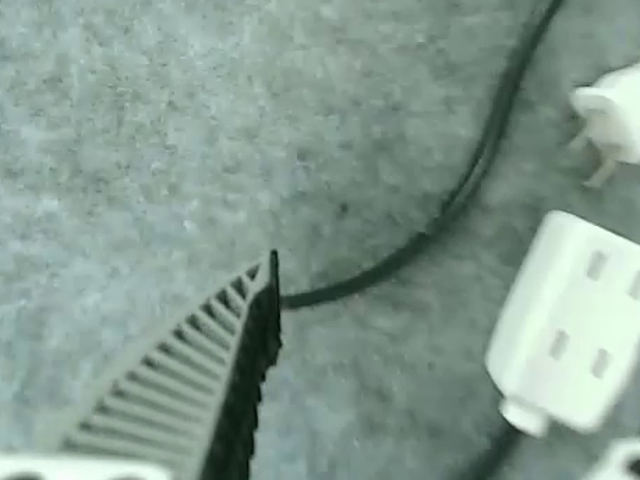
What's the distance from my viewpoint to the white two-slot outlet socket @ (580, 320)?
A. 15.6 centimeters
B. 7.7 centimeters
A.
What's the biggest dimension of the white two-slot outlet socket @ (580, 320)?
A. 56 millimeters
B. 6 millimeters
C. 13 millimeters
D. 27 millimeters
A.
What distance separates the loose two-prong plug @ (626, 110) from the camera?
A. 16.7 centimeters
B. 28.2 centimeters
A.
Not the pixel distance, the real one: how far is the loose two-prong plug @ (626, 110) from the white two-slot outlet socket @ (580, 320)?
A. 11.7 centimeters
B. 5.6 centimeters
B.
